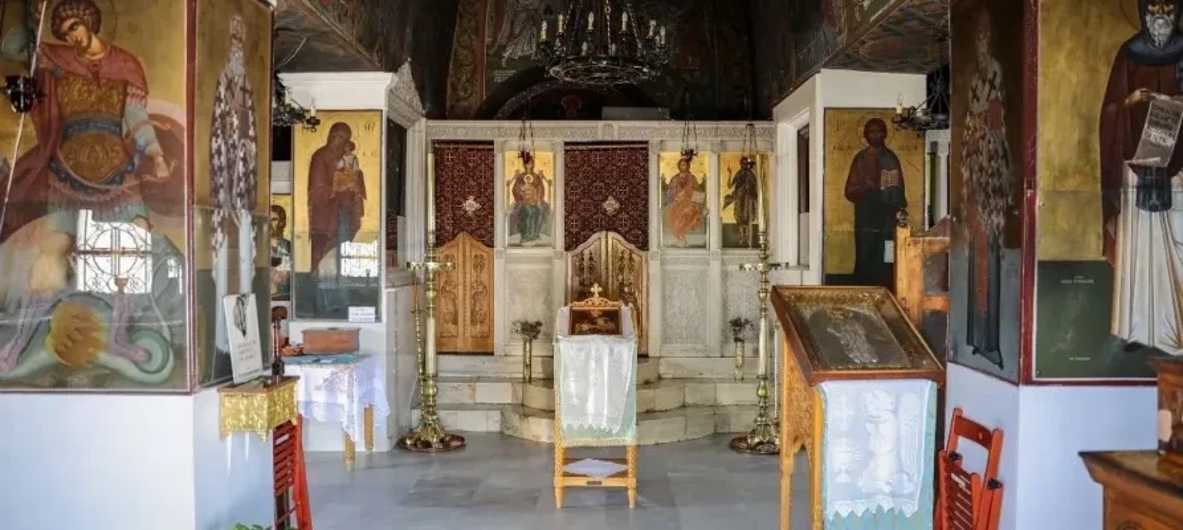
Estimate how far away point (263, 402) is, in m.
4.164
